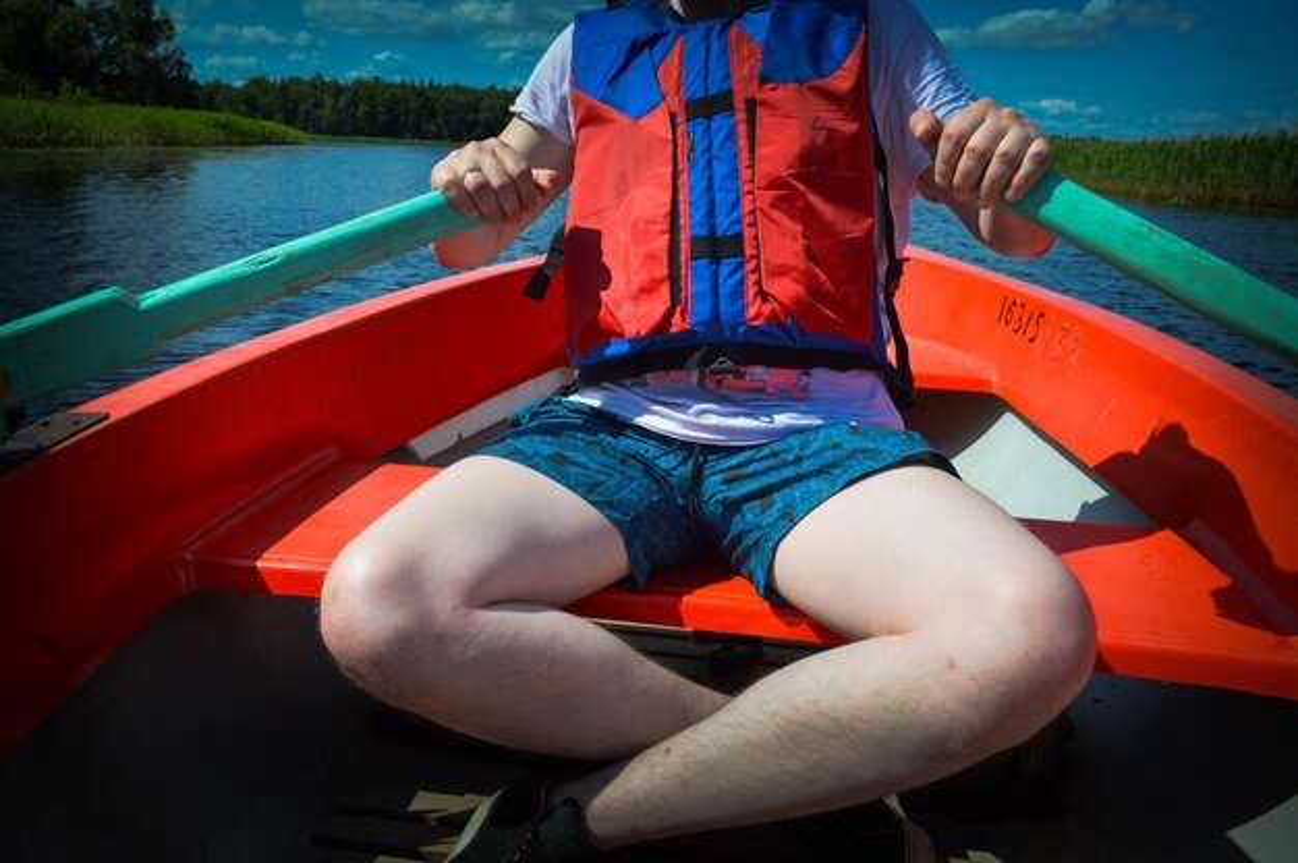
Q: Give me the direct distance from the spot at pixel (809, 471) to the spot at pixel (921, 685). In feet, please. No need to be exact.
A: That's roughly 1 foot.
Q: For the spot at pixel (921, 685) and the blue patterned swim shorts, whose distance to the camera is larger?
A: The farther one is the blue patterned swim shorts.
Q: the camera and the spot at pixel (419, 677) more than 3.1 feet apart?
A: Yes
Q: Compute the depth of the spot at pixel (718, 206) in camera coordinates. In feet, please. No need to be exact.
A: 5 feet, roughly.
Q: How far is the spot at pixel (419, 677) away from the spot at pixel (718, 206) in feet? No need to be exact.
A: They're about 2 feet apart.
